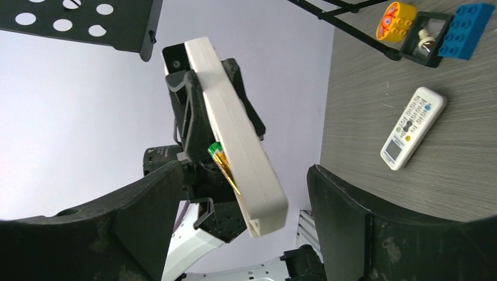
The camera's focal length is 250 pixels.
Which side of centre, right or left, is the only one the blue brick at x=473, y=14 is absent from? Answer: Left
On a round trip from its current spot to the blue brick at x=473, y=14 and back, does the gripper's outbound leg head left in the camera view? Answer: No
